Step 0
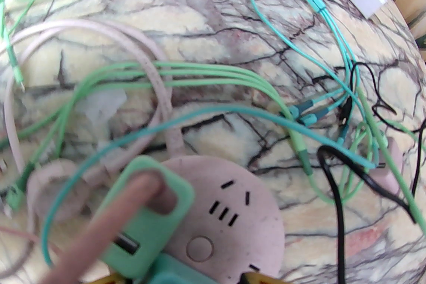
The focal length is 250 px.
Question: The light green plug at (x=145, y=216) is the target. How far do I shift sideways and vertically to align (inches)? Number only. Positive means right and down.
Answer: -0.3, -1.1

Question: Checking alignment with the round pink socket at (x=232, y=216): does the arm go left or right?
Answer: right

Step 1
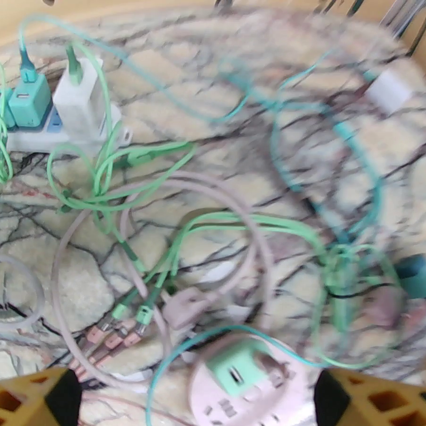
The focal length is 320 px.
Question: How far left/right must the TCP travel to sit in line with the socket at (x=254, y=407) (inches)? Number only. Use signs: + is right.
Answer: 2.1

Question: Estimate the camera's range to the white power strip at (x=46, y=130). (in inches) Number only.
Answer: 10.3

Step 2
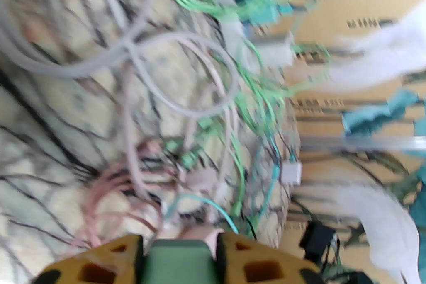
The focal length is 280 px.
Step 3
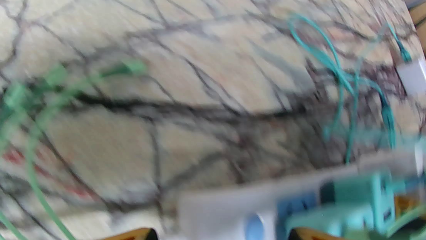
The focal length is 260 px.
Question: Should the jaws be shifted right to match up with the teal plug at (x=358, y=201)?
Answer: Yes.

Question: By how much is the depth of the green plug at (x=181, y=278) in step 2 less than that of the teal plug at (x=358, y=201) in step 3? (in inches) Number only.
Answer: 2.4

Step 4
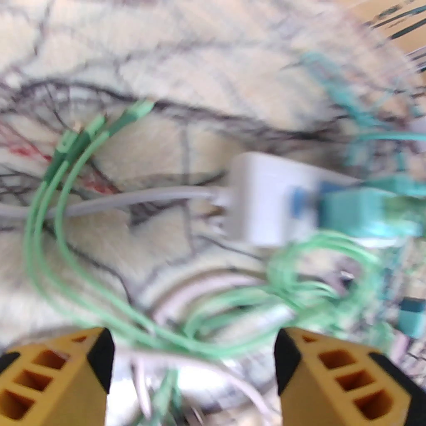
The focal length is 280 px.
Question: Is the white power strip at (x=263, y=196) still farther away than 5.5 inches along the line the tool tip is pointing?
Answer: No.

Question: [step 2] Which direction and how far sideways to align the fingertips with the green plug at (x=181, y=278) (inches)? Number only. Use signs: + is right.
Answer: 0.2

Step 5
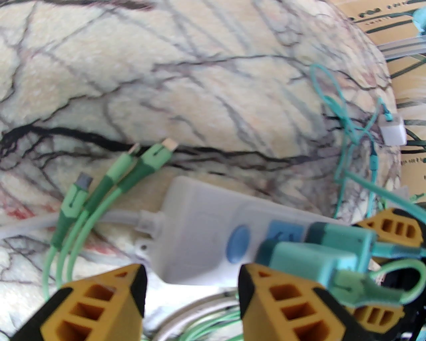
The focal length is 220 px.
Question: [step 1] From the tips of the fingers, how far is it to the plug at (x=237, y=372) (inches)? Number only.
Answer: 4.4

